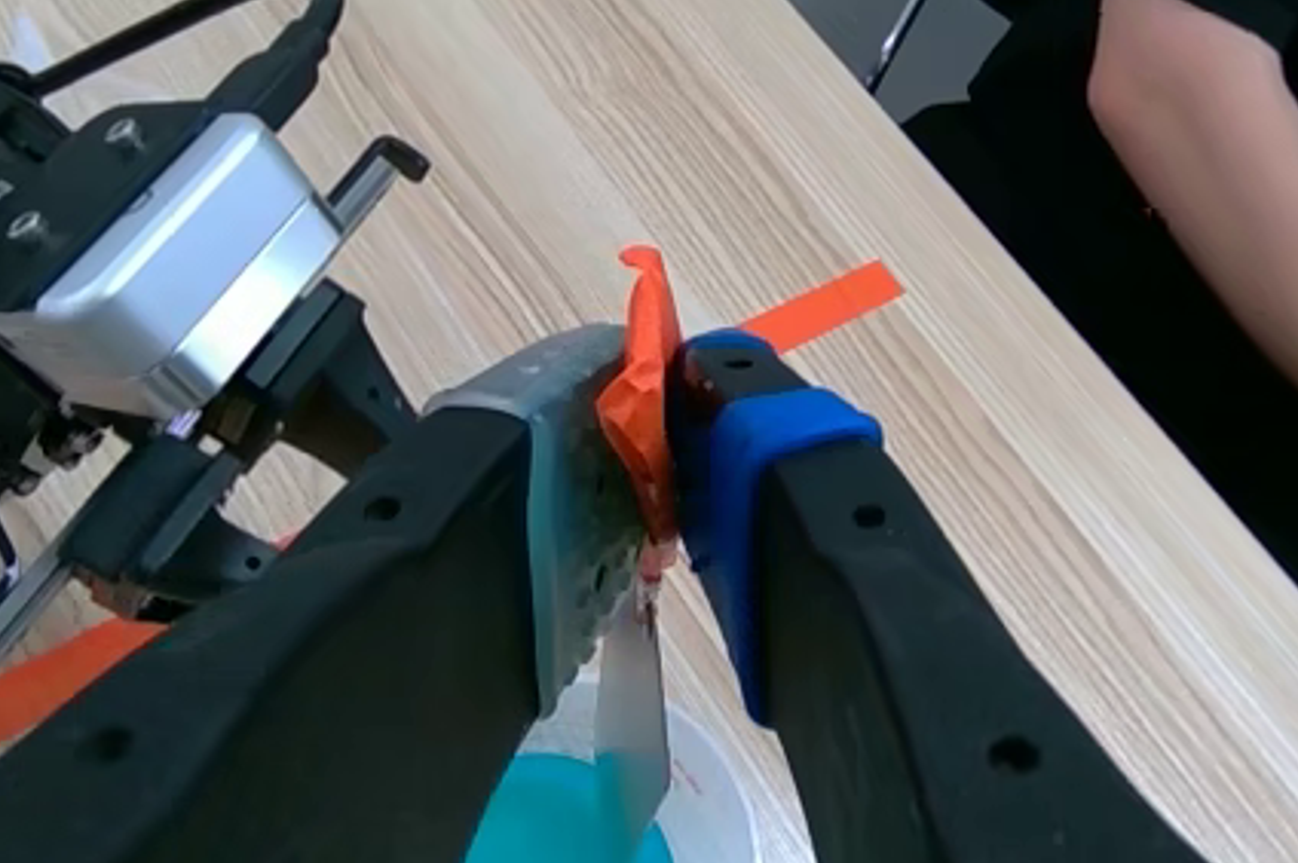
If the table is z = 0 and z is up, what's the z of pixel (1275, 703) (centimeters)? 0.0 cm.
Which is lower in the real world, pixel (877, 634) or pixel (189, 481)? Pixel (189, 481).
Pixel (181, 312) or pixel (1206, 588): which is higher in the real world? Pixel (181, 312).
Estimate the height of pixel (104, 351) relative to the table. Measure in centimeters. 23.5 cm.
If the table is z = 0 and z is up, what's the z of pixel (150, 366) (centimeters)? 23.4 cm.
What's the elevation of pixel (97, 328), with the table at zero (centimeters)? 23.9 cm.
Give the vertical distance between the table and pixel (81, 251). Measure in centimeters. 24.0 cm.
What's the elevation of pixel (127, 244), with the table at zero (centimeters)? 24.5 cm.
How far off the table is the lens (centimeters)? 39.5 cm.
